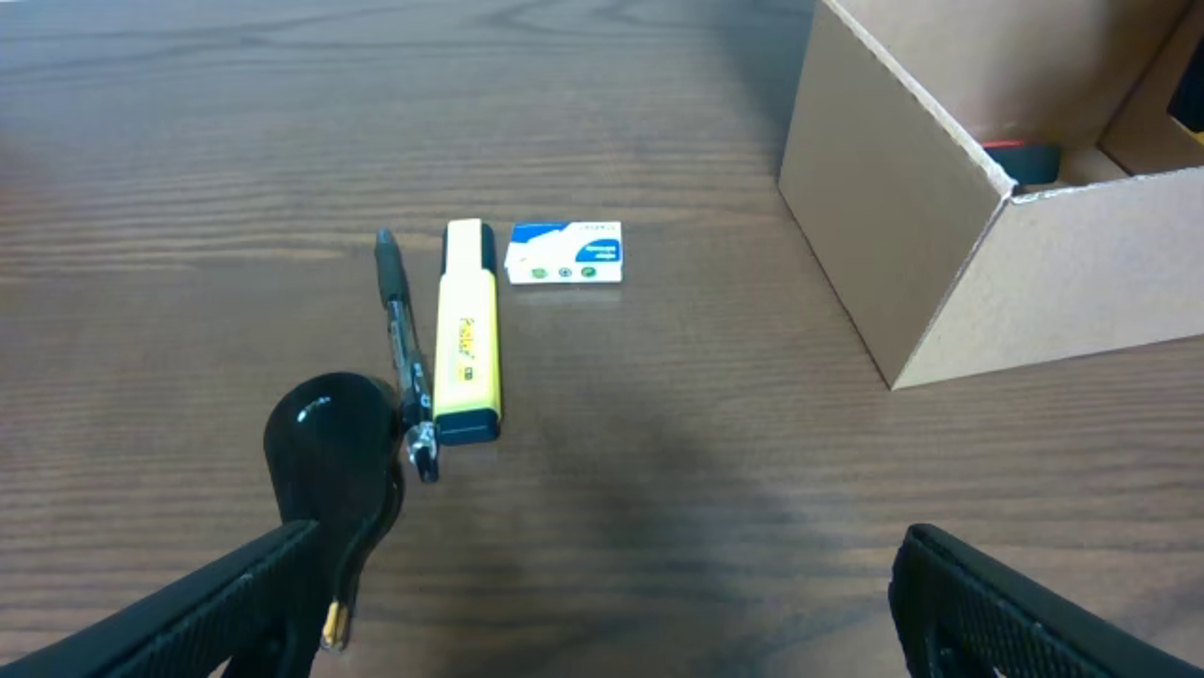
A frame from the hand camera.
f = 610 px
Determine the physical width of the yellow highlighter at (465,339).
Close to 2.5 centimeters.
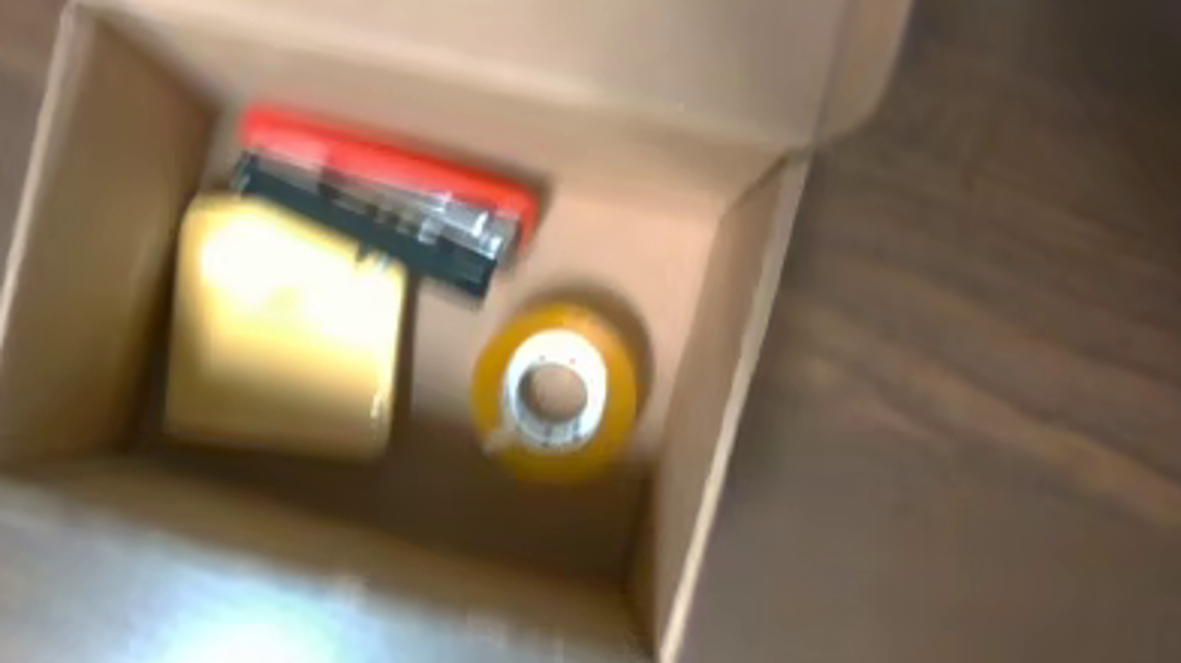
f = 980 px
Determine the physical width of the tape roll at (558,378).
Close to 5.4 centimeters.
